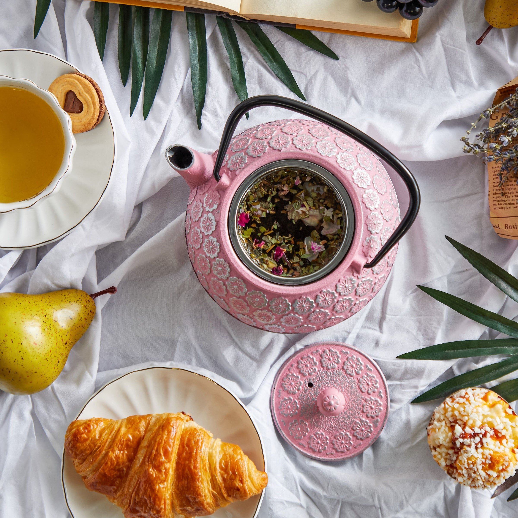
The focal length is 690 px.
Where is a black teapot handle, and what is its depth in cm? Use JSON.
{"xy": [337, 126], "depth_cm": 41.7}
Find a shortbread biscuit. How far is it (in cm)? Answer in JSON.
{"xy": [79, 100], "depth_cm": 52.4}
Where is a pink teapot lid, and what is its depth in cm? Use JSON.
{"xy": [329, 401], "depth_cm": 54.6}
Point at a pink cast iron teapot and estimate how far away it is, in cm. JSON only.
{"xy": [319, 161], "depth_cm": 46.3}
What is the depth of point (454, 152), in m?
0.576
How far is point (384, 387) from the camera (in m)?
0.567
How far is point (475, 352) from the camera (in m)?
0.558
